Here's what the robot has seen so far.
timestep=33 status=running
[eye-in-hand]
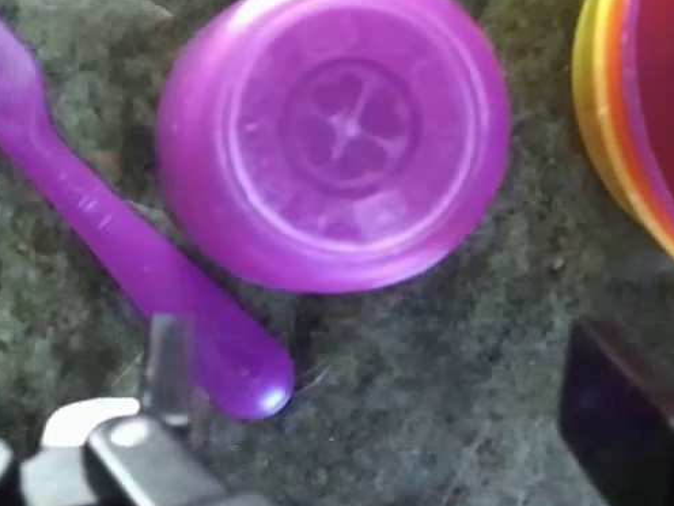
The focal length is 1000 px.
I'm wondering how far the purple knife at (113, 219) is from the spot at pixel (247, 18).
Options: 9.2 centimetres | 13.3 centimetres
9.2 centimetres
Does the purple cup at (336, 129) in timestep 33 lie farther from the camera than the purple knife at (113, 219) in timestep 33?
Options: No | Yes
No
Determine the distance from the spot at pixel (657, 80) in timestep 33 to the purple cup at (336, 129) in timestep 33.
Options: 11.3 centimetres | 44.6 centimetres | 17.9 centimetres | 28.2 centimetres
11.3 centimetres
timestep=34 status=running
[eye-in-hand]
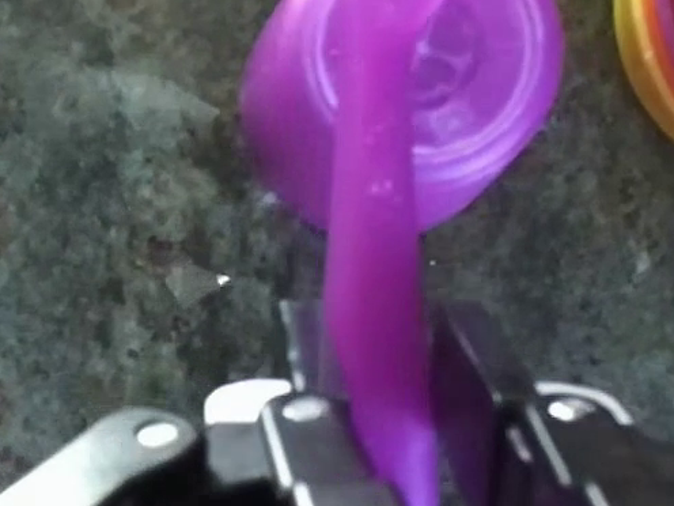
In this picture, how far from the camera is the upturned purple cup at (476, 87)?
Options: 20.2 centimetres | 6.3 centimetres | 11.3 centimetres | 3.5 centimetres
20.2 centimetres
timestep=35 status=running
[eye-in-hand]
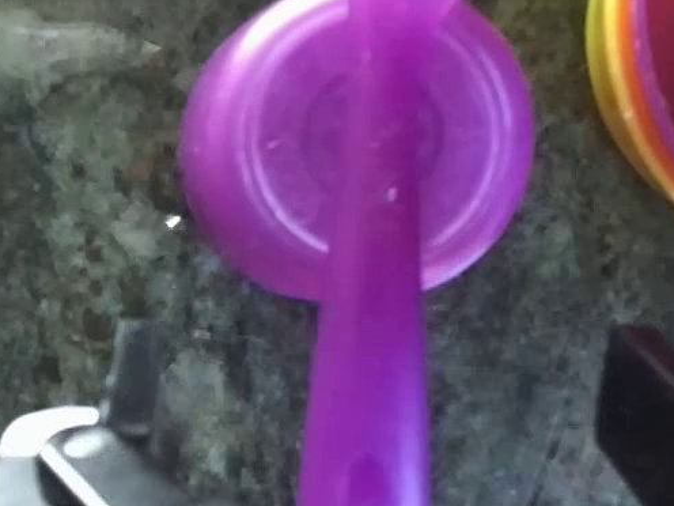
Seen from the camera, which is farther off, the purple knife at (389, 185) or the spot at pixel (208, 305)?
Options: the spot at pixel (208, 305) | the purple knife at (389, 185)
the spot at pixel (208, 305)
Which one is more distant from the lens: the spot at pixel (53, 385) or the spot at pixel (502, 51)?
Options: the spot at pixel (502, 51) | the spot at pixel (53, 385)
the spot at pixel (53, 385)
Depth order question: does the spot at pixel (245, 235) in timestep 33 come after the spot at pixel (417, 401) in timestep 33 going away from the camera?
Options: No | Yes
No
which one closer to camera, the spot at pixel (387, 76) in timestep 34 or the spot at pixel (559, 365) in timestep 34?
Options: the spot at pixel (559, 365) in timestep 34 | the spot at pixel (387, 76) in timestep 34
the spot at pixel (387, 76) in timestep 34
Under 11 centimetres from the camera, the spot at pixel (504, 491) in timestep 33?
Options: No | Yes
No
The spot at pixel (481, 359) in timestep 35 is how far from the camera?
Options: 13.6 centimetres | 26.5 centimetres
26.5 centimetres
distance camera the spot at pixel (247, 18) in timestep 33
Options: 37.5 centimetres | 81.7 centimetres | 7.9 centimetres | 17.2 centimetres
17.2 centimetres
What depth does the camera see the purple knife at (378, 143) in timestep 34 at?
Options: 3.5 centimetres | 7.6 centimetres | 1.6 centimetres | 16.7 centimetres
16.7 centimetres
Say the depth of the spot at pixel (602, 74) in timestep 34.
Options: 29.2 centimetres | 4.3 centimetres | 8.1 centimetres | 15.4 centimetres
29.2 centimetres
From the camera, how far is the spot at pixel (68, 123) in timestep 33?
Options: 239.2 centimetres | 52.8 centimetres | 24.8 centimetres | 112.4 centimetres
24.8 centimetres
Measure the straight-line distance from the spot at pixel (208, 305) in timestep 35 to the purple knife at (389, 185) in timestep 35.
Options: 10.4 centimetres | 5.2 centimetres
10.4 centimetres
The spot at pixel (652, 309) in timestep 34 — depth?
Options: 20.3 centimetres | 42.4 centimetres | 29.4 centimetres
29.4 centimetres
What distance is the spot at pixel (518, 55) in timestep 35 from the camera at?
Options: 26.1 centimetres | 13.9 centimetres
26.1 centimetres
